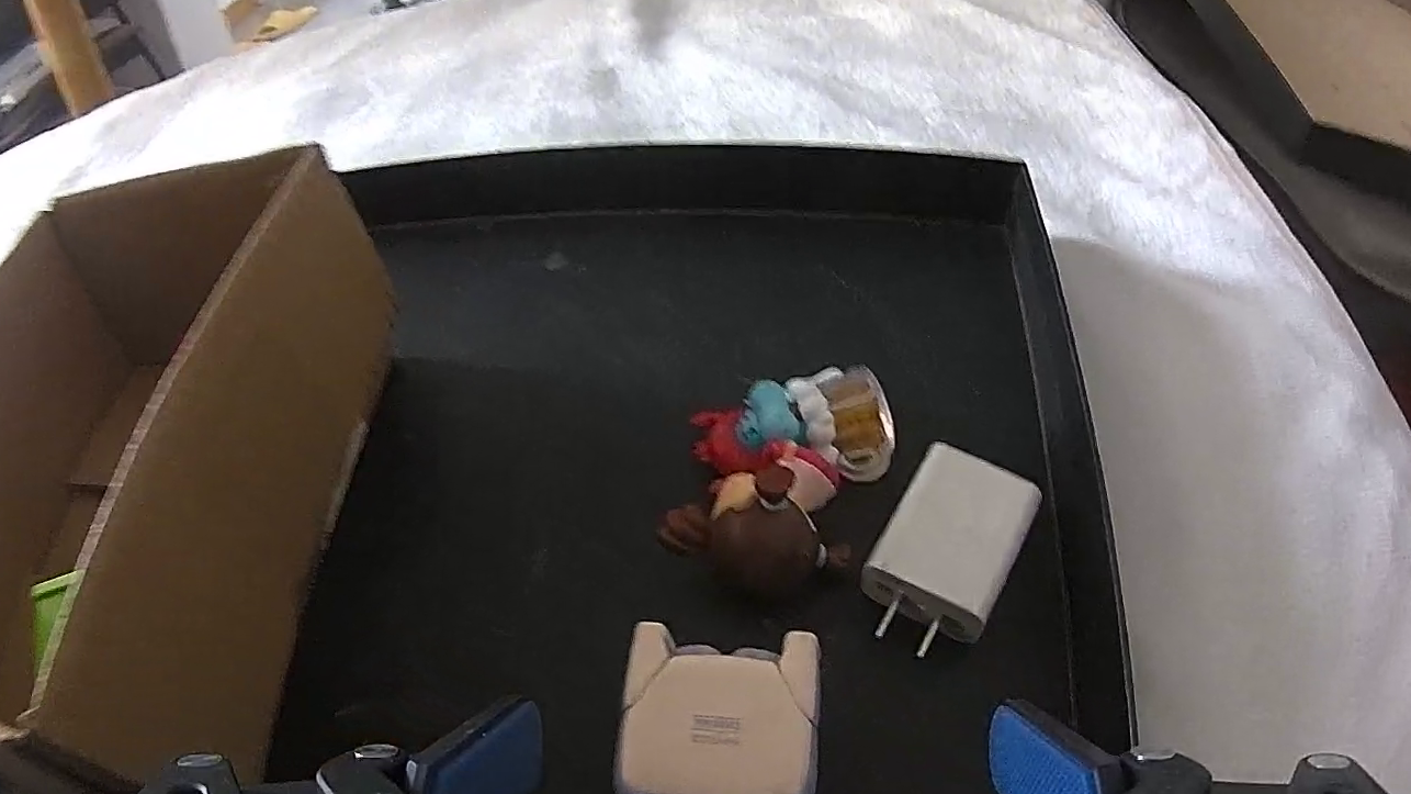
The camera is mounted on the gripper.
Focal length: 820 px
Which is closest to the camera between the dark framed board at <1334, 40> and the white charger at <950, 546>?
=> the white charger
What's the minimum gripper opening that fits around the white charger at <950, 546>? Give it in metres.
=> roughly 0.033 metres
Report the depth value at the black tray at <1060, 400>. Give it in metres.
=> roughly 0.230 metres
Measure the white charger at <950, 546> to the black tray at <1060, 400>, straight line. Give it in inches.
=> roughly 2.6 inches
